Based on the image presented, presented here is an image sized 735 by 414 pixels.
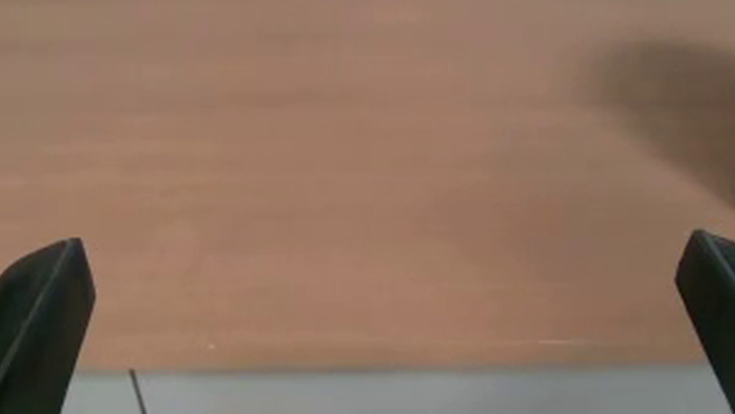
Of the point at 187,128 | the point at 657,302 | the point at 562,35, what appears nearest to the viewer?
the point at 657,302

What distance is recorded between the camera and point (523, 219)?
0.491 metres

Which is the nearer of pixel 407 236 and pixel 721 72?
pixel 407 236

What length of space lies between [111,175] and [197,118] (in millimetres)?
86

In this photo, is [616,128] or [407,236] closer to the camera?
[407,236]

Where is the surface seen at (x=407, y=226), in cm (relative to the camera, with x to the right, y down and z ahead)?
(2.3, 1.3, 48.5)

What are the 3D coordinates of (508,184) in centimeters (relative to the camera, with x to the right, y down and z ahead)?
(8.9, -1.3, 52.1)

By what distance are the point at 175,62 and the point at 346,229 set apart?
26.1 cm

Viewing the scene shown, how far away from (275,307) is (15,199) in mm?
200

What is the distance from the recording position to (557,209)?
50.1 centimetres

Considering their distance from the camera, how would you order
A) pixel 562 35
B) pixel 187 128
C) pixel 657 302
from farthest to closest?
pixel 562 35 → pixel 187 128 → pixel 657 302

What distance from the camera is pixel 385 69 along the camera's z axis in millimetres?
648

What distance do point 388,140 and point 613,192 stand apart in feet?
0.503

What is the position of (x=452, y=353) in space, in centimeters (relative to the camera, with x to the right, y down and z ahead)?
(4.2, 7.6, 40.6)

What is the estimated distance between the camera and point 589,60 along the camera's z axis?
67.0 cm

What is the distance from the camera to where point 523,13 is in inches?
29.37

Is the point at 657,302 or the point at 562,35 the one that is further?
the point at 562,35

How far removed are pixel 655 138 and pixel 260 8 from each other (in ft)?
1.211

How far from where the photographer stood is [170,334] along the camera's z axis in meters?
0.406

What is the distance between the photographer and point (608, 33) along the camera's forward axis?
714mm

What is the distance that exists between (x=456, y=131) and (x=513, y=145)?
0.042 metres

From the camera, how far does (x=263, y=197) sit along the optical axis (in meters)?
0.507

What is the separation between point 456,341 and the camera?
0.407 meters
